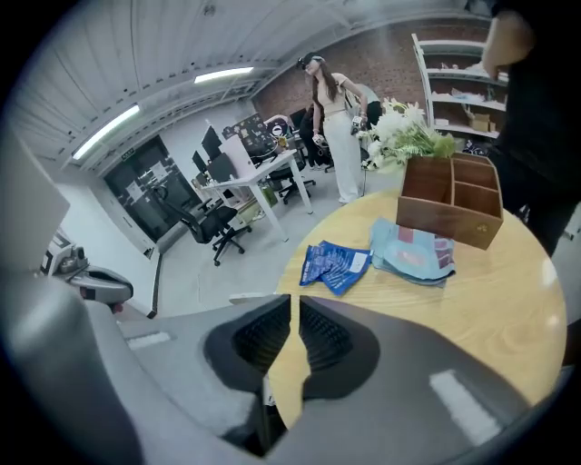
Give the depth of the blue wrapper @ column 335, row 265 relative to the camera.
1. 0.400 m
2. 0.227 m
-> 2.
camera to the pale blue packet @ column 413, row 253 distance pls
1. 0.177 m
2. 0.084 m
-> 1.
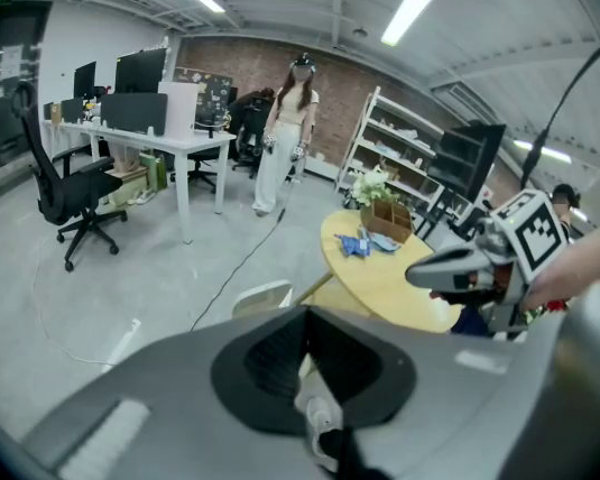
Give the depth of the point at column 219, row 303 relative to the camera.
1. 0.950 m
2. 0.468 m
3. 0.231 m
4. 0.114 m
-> 1.
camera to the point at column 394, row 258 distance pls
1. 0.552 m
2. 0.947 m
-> 1.
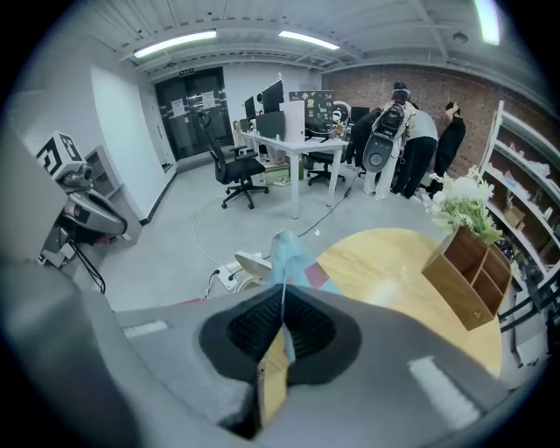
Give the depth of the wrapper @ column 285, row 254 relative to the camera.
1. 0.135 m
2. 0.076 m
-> 1.
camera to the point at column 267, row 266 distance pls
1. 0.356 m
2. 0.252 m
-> 1.
